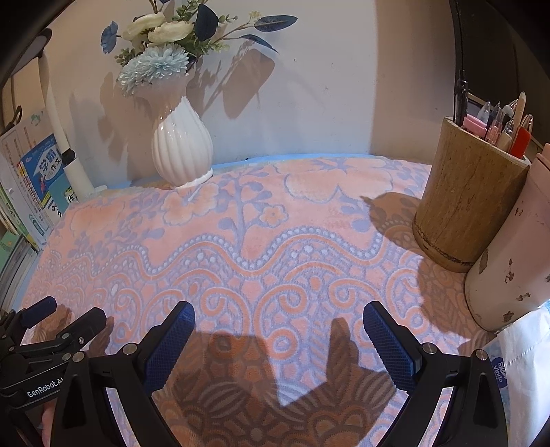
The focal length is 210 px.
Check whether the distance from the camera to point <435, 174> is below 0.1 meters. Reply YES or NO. NO
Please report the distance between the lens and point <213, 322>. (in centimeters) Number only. 14.0
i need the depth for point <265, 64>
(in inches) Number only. 9.3
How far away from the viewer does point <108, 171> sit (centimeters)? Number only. 35.1
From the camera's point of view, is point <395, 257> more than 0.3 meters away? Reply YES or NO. NO
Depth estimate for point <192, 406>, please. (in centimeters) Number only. 9.7
